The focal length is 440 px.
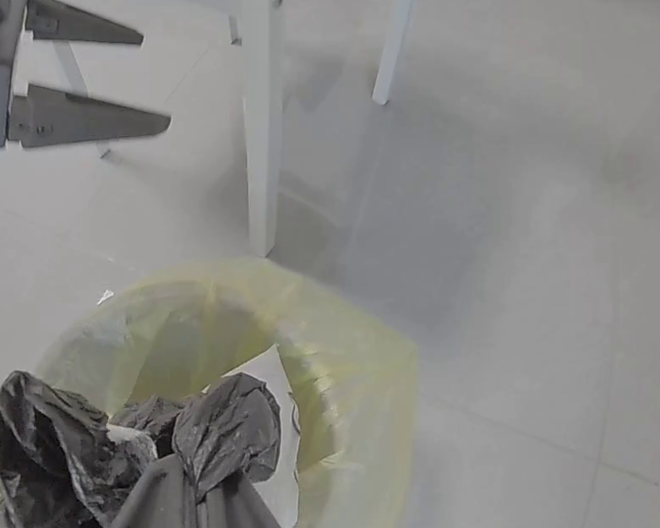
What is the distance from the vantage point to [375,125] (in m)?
0.659

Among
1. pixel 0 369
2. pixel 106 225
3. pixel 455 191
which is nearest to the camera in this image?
pixel 0 369

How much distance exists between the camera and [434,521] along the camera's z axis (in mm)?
442

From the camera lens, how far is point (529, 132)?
2.250 ft

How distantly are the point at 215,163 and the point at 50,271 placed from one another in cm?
28.0

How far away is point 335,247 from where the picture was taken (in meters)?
0.564

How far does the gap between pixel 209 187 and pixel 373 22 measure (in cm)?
47.3

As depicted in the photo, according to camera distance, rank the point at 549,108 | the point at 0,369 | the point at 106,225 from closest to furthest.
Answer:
the point at 0,369, the point at 106,225, the point at 549,108

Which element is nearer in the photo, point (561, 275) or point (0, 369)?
point (0, 369)

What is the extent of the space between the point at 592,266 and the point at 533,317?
13.0cm

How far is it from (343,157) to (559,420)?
1.427ft

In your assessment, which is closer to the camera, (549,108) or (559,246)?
(559,246)

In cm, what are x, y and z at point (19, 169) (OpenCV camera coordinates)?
(-48.2, -15.0, 56.0)

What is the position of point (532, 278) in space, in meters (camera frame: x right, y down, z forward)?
(0.265, 0.020, 0.575)

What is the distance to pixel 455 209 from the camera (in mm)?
608

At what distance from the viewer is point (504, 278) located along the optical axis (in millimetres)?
570

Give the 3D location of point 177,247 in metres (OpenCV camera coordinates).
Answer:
(-0.195, -0.021, 0.538)

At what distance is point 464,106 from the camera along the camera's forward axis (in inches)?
27.39

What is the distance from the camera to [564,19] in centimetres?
84.9

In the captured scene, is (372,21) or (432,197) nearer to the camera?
(432,197)

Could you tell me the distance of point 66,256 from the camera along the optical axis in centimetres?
51.1

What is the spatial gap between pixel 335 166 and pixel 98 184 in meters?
0.347

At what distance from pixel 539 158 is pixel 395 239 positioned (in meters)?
0.284
